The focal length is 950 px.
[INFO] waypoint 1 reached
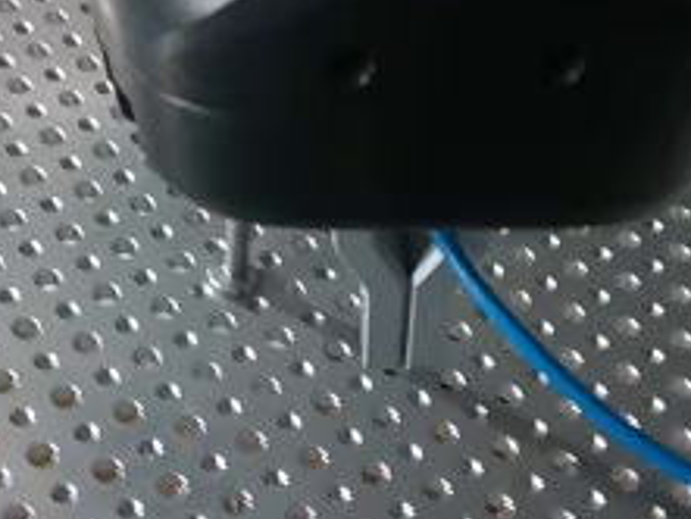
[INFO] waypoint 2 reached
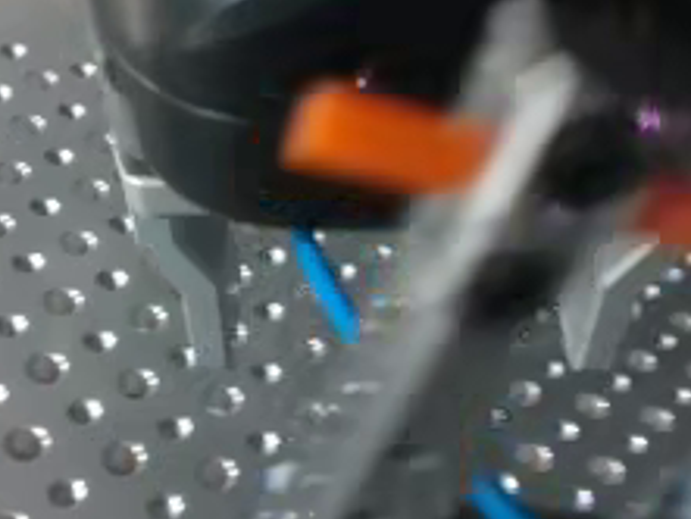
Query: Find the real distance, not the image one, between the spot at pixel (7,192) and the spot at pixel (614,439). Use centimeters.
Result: 17 cm
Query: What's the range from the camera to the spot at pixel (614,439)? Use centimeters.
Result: 25 cm
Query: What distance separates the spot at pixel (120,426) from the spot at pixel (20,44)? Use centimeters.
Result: 13 cm
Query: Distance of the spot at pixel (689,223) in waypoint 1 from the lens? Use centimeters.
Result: 38 cm
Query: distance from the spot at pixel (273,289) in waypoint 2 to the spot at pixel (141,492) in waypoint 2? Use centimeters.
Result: 7 cm
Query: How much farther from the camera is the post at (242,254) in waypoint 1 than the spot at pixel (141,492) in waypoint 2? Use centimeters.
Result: 12 cm
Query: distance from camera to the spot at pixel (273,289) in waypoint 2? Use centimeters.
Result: 25 cm
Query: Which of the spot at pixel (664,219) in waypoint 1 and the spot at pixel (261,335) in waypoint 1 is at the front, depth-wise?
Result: The spot at pixel (261,335) in waypoint 1
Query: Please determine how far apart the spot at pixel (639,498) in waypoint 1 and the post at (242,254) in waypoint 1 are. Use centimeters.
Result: 15 cm
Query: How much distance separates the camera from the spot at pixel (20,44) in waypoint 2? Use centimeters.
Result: 28 cm
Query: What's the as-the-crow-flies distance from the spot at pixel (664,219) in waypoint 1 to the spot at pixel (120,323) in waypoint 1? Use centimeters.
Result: 21 cm
